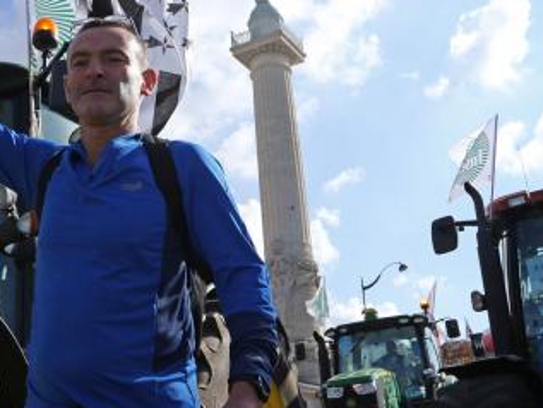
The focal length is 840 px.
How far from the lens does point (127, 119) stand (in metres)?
1.84

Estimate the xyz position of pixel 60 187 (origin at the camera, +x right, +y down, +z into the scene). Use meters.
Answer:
(-0.45, -0.04, 1.77)

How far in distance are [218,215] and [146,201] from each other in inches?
5.9

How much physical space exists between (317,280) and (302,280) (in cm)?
125

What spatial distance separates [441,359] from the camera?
1257 cm

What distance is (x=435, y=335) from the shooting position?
12.3 meters

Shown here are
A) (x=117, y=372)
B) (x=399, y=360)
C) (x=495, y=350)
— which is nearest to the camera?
(x=117, y=372)

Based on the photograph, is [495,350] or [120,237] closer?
[120,237]

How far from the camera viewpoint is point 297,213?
43984 millimetres

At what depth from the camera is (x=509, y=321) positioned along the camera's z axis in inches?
232

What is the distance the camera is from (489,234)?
6.03 metres

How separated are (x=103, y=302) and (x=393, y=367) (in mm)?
10733

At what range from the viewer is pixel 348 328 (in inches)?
484

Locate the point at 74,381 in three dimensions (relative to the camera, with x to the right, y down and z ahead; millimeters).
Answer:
(-373, 336, 1558)

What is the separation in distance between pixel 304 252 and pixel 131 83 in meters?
41.9

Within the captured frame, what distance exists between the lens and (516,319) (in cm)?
589

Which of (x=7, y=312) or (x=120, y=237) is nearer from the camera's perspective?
(x=120, y=237)

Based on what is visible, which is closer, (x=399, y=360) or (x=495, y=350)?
(x=495, y=350)

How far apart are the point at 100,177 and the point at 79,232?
13 cm

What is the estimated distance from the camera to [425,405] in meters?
9.50

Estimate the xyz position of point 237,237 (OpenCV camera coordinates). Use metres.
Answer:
(-0.07, 0.07, 1.67)

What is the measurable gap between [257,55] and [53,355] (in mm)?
48100

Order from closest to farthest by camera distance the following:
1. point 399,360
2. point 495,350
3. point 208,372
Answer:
point 208,372 < point 495,350 < point 399,360
